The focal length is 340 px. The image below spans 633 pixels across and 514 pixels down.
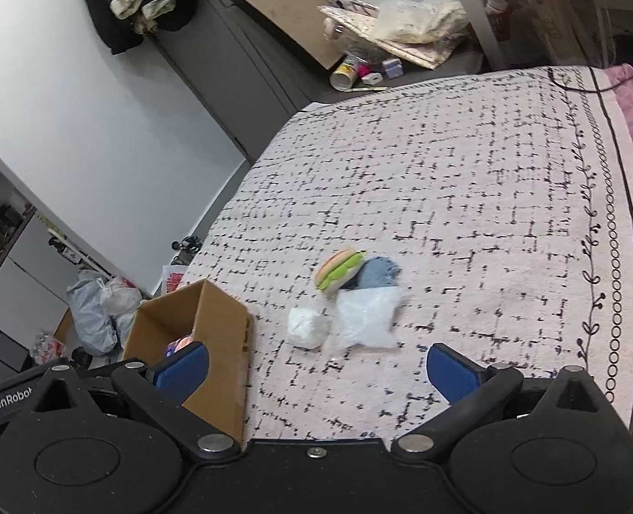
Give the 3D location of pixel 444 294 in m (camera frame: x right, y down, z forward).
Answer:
(0.122, 0.035, 0.308)

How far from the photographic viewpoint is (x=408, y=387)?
0.28 meters

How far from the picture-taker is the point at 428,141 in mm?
477

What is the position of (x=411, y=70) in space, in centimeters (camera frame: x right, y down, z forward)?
(22.7, -44.8, 70.8)

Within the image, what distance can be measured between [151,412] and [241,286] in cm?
45.4

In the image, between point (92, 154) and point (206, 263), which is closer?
point (206, 263)

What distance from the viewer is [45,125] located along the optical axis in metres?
0.98

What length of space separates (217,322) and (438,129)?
0.42 meters

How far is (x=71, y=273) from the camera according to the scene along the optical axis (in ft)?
6.74

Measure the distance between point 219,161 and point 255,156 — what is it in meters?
0.21

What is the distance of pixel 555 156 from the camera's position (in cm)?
32.5

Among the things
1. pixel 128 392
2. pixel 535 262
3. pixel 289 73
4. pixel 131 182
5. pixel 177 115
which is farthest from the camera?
pixel 177 115

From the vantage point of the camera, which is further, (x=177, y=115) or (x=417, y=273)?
(x=177, y=115)

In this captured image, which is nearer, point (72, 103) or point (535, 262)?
point (535, 262)

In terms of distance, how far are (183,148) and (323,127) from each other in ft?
3.70

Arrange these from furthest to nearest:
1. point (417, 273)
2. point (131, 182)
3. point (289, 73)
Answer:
point (131, 182), point (289, 73), point (417, 273)

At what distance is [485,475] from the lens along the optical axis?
0.04 m

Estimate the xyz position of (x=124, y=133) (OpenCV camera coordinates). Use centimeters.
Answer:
(-86.3, -55.7, 128.7)

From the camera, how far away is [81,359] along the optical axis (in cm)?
154.0

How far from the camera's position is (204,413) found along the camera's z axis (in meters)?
0.30

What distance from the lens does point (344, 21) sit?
2.413ft

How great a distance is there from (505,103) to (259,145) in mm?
1480

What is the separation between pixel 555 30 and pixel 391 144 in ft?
2.02
